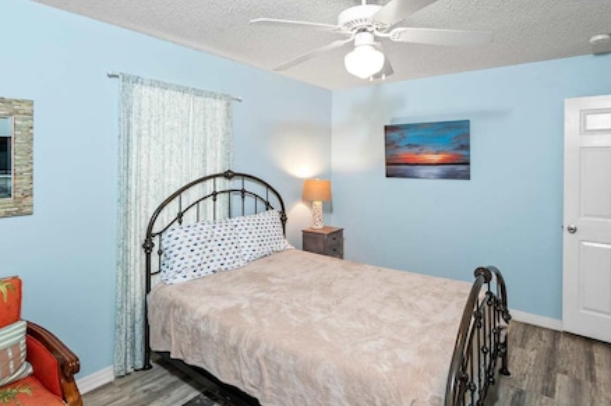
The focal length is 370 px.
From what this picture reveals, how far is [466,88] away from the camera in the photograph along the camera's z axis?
380 cm

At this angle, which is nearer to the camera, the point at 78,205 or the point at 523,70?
the point at 78,205

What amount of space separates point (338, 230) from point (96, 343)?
2.63 meters

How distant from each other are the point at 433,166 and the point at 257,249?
215 cm

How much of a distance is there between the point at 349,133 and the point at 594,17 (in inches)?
107

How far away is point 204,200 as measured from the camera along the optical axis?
10.5 ft

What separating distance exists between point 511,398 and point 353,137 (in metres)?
3.06

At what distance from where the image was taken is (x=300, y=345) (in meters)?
1.88

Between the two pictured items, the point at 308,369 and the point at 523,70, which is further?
the point at 523,70

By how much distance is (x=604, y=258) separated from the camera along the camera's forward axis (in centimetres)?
319

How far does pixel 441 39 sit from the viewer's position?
6.01ft

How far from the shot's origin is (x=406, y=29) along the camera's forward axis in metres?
1.79

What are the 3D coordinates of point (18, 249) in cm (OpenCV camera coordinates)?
(-170, 26, 218)

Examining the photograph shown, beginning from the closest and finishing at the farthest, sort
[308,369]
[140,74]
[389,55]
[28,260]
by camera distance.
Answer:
[308,369], [28,260], [140,74], [389,55]

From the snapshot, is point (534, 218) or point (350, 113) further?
point (350, 113)

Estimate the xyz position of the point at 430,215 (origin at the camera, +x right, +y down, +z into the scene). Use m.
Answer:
(1.39, 0.12, 4.14)

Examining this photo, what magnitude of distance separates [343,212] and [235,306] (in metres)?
2.73

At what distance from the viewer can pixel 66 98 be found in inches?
90.7

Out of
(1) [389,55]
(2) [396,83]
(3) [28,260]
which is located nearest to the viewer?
(3) [28,260]

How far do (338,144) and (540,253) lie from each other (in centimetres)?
250

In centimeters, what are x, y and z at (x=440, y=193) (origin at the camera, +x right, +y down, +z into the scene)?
(148, -13, 405)

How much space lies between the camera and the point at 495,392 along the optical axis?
263cm

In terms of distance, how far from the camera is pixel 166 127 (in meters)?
2.82
